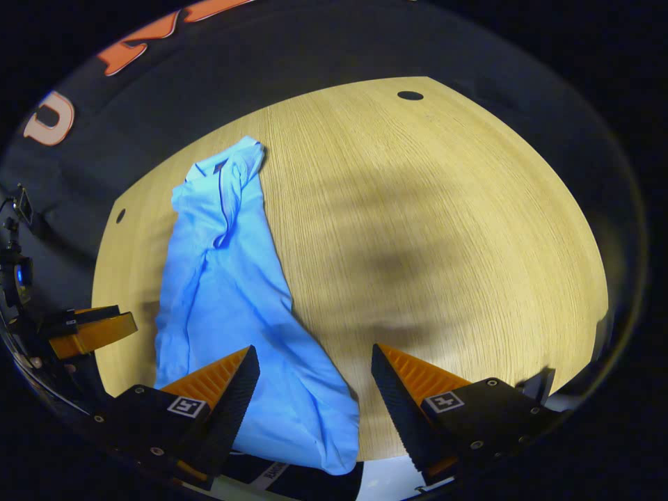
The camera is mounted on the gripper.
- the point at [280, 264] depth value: 24.4 cm
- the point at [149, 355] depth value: 23.6 cm
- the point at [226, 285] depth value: 24.3 cm
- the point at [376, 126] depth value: 31.0 cm
